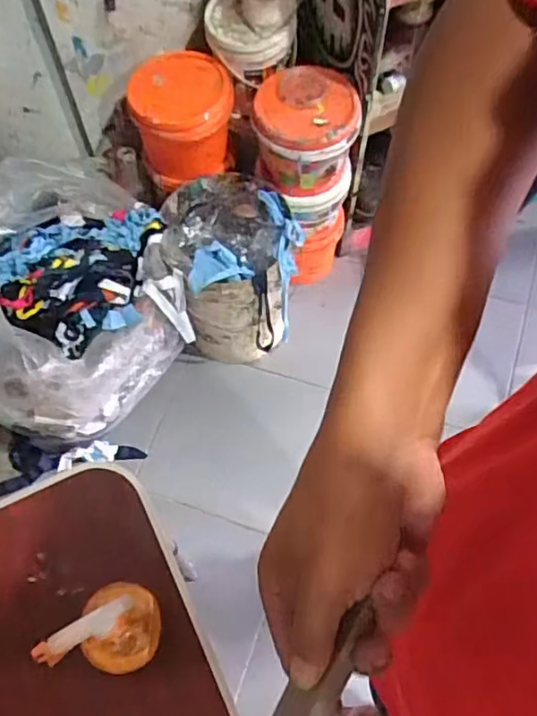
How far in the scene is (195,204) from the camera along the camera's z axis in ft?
4.721

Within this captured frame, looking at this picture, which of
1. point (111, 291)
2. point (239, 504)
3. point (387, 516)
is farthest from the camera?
point (239, 504)

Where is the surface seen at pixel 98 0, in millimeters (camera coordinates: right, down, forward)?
(-343, -707, 1264)

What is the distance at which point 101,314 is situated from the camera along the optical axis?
4.240 ft

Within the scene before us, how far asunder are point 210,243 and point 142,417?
1.621ft

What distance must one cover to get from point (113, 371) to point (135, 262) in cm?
25.3

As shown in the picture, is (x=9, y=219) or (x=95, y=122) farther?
(x=95, y=122)

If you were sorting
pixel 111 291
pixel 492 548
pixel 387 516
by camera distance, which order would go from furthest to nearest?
1. pixel 111 291
2. pixel 492 548
3. pixel 387 516

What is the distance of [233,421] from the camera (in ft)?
5.035

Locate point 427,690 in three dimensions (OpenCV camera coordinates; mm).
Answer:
(91, 191, 336)

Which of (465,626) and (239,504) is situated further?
(239,504)

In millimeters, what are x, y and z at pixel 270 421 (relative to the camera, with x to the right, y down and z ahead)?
(3, 167, 1541)

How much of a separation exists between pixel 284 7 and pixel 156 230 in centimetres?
51.2

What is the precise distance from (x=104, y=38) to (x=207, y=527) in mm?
1094

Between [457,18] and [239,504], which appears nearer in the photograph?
[457,18]

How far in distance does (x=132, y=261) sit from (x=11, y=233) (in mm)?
284

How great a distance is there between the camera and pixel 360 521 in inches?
9.54

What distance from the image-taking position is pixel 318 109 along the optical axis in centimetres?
131.3

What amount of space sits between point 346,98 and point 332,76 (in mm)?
64

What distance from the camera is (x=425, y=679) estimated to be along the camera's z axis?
1.101 feet

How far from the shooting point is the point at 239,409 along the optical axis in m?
1.545

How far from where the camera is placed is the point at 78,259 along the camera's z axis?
51.55 inches

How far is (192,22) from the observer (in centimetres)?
145.8
